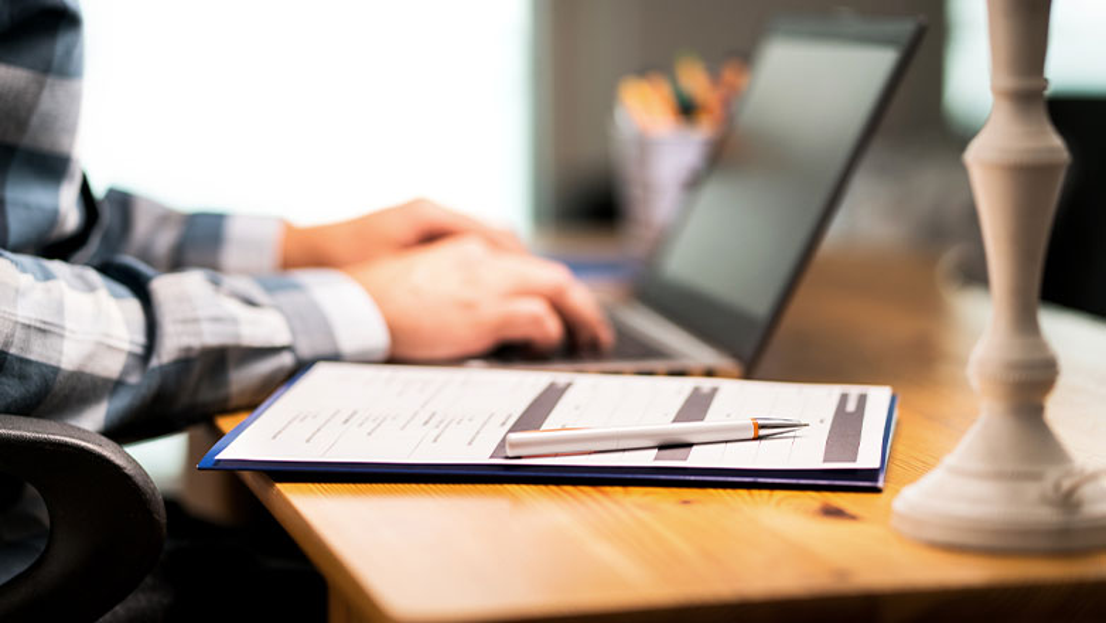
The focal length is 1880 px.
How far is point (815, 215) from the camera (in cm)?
105.6
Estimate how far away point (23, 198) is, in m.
0.972
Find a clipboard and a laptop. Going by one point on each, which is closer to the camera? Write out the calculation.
Clipboard: at (509, 402), depth: about 89.0 cm
Laptop: at (760, 201), depth: about 115.9 cm
Compare the depths: 89.0 < 115.9
Closer: clipboard
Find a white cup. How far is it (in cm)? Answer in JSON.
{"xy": [655, 179], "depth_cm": 156.8}
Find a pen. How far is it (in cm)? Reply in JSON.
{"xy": [642, 435], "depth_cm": 81.7}
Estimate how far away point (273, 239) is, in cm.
118.0
